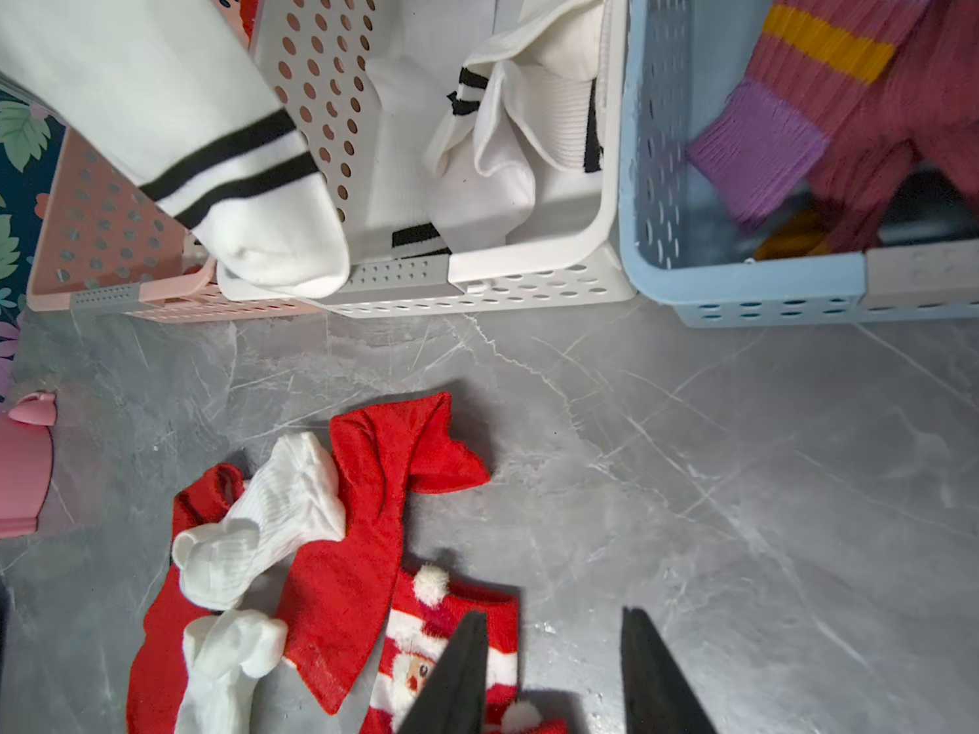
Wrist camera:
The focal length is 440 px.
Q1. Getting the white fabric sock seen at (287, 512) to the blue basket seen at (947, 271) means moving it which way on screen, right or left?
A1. Right

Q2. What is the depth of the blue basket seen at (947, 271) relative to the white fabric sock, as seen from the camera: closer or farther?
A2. Closer

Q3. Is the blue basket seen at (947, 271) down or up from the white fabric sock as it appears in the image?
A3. Up

